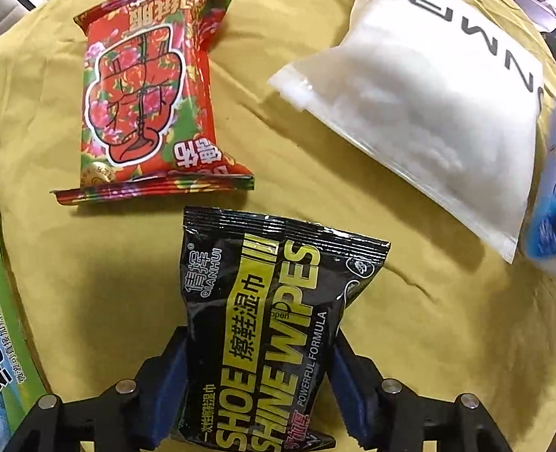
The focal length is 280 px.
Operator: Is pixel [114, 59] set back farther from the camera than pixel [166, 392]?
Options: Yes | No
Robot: Yes
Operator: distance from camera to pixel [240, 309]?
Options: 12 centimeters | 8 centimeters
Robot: 8 centimeters
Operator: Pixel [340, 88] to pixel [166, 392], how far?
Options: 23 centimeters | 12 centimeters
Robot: 12 centimeters
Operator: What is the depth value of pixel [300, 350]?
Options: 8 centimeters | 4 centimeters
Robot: 8 centimeters
